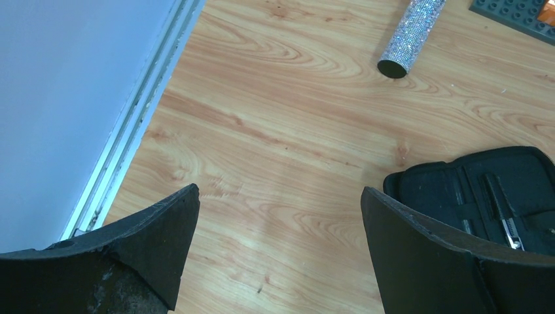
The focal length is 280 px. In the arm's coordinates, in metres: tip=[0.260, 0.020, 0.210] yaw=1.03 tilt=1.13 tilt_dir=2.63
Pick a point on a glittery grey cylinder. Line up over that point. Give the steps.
Glittery grey cylinder: pixel (405, 45)
Spot straight below the gripper: (288, 213)
Offset right in the image ~ 0.141 m
Offset up in the image ~ 0.199 m
Image right, in the arm's axes = (cos(yaw), sin(yaw)) = (cos(1.03), sin(1.03)) = (0.515, 0.857)
Image up, in the arm's axes = (-sin(yaw), cos(yaw)) = (-0.857, 0.515)
Move = offset right * image right + offset up * image up = 0.141 * (0.515, 0.857) + 0.199 * (-0.857, 0.515) = (-0.098, 0.223) m
Target = tip + move = (0.260, 0.020) + (-0.098, 0.223) = (0.162, 0.243) m
Distance to move = sqrt((-0.098)**2 + 0.223**2) = 0.244 m
Lined up to begin with (within 0.02 m)? 0.244 >= 0.02, so no
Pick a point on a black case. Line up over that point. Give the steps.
Black case: pixel (490, 188)
Spot straight below the gripper: (288, 213)
Offset right in the image ~ 0.235 m
Offset up in the image ~ 0.030 m
Image right, in the arm's axes = (cos(yaw), sin(yaw)) = (cos(1.03), sin(1.03)) = (0.515, 0.857)
Image up, in the arm's axes = (-sin(yaw), cos(yaw)) = (-0.857, 0.515)
Move = offset right * image right + offset up * image up = 0.235 * (0.515, 0.857) + 0.030 * (-0.857, 0.515) = (0.095, 0.217) m
Target = tip + move = (0.260, 0.020) + (0.095, 0.217) = (0.355, 0.237) m
Distance to move = sqrt(0.095**2 + 0.217**2) = 0.237 m
Lined up to begin with (within 0.02 m)? 0.237 >= 0.02, so no
